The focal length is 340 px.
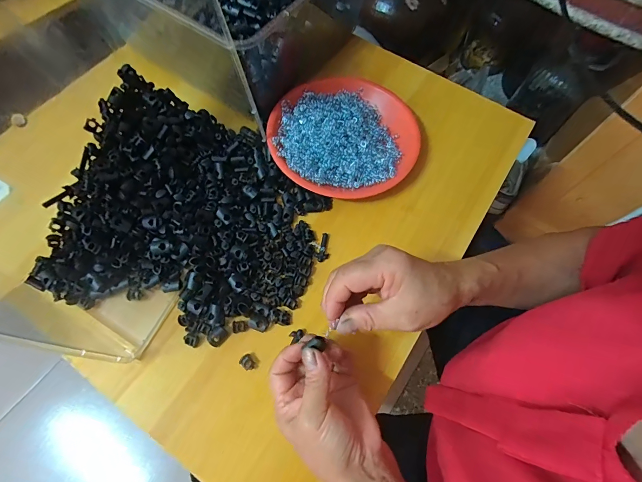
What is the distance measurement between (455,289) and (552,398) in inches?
3.60

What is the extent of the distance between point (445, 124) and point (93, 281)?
19.18 inches

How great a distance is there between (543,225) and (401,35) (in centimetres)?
72.7

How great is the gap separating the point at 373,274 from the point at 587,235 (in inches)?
9.88

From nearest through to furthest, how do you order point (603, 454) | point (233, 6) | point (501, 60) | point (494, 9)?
point (603, 454) → point (233, 6) → point (494, 9) → point (501, 60)

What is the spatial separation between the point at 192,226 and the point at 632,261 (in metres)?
0.39

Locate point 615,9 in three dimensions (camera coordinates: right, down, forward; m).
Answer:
(0.448, -0.352, 0.511)

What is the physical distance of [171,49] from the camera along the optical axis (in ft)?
1.39

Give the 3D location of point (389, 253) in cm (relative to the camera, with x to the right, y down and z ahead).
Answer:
(5.2, 0.9, 25.4)

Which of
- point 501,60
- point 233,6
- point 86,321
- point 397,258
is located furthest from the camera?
point 501,60

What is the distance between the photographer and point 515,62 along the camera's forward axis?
123.1 cm

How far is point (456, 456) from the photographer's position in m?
0.24

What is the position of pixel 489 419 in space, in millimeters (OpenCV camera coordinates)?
(122, 129, 243)

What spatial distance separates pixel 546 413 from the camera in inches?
8.26

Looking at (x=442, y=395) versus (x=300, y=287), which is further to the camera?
(x=300, y=287)

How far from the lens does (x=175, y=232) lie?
0.37 metres

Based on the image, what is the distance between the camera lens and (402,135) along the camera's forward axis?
0.45 metres

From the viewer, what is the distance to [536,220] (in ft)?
2.92

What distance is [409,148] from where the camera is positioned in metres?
0.43

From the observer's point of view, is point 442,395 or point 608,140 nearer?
point 442,395

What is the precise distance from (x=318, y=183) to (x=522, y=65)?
1.24 m

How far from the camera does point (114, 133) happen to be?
0.37 m
